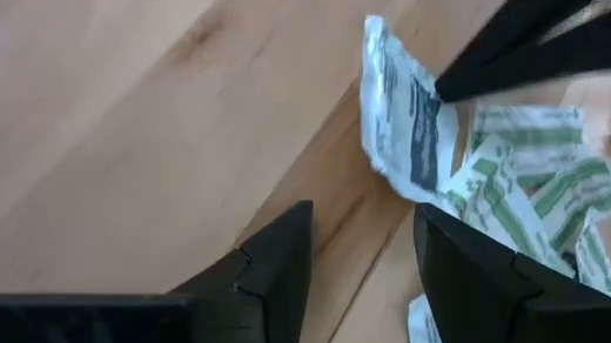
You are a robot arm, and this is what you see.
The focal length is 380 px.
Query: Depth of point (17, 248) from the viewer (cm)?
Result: 8.3 centimeters
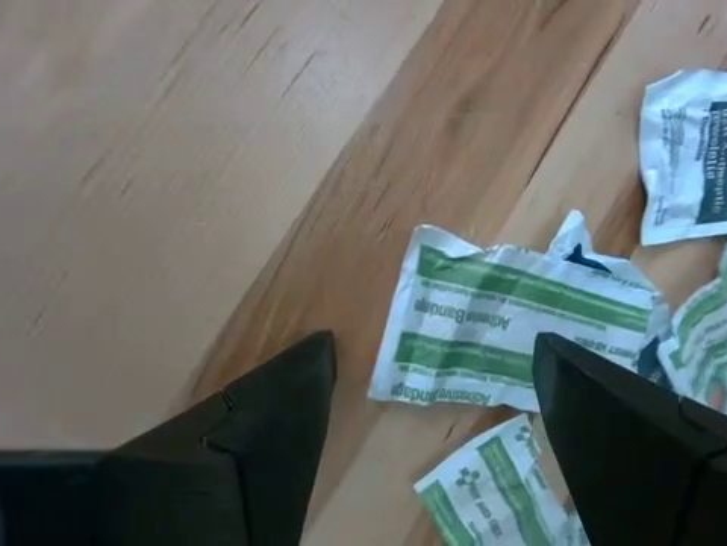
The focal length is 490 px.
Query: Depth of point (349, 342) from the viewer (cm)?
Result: 10.0 centimeters
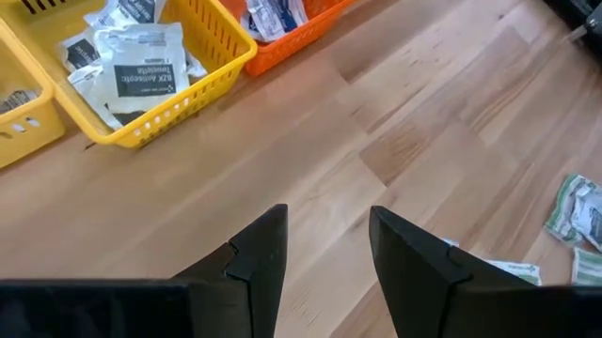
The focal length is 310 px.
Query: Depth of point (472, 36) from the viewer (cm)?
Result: 35.0 centimeters
